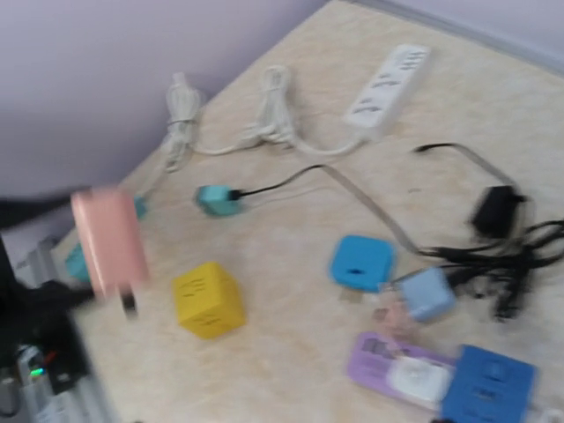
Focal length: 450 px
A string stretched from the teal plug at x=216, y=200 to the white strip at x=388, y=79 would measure 28.0 centimeters.
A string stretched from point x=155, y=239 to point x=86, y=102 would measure 26.3 centimeters.
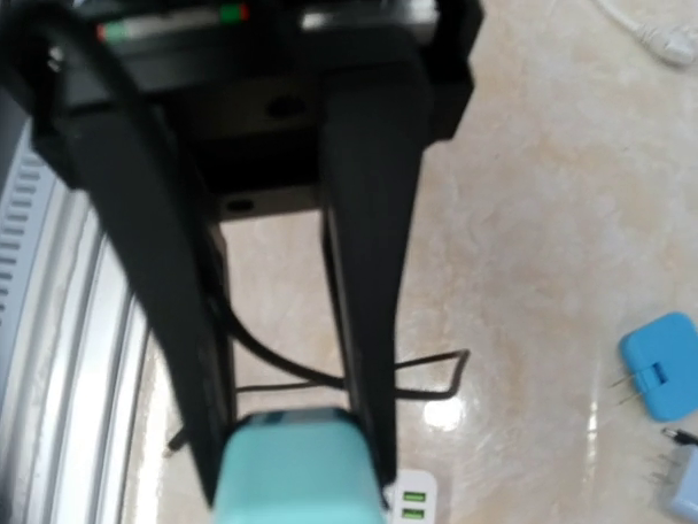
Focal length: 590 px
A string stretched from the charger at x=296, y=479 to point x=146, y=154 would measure 5.8 centimeters.
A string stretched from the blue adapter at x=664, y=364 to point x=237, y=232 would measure 29.5 centimeters.
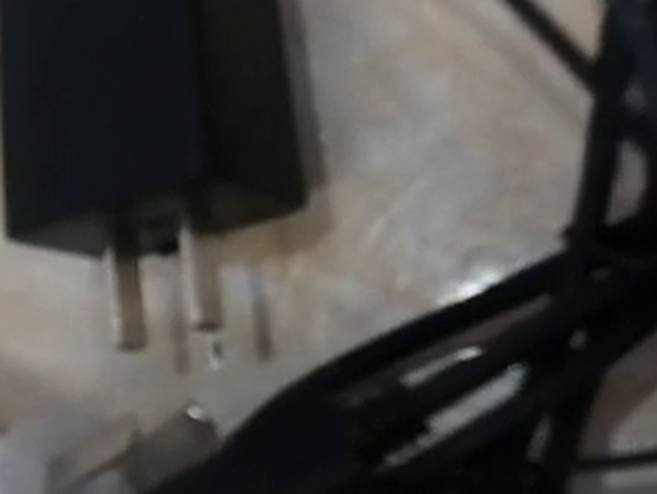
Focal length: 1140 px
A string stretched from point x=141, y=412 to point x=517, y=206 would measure 6.1 centimeters.
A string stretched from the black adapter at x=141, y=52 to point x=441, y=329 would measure 5.1 centimeters.
